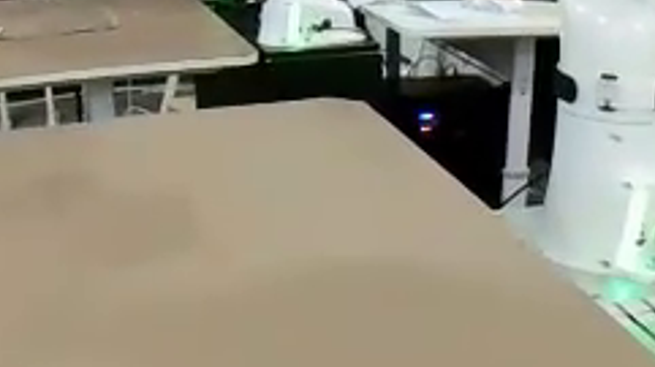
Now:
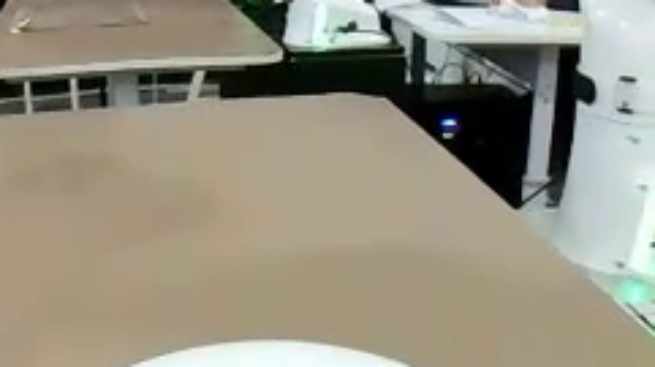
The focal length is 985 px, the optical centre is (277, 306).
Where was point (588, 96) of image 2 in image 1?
[569, 95]
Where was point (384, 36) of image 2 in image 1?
[359, 33]
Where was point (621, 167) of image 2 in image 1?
[605, 165]
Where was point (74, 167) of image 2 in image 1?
[52, 187]
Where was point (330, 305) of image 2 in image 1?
[317, 327]
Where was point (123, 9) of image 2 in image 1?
[96, 14]
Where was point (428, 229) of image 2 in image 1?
[413, 242]
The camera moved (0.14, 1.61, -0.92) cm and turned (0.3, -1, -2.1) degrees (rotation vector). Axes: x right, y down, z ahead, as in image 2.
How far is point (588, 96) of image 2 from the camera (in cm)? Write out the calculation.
Match in image 1: (569, 95)
Lens distortion: too large to triangulate
Depth ≈ 86.3 cm
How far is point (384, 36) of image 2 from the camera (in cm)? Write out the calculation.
Match in image 1: (359, 33)
Lens distortion: too large to triangulate
Depth ≈ 195.3 cm
